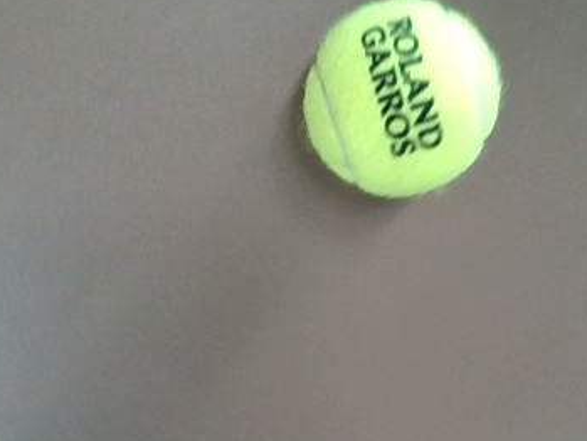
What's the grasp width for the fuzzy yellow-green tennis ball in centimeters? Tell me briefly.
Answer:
To fit around the fuzzy yellow-green tennis ball, the fingers should spread 6.4 cm.
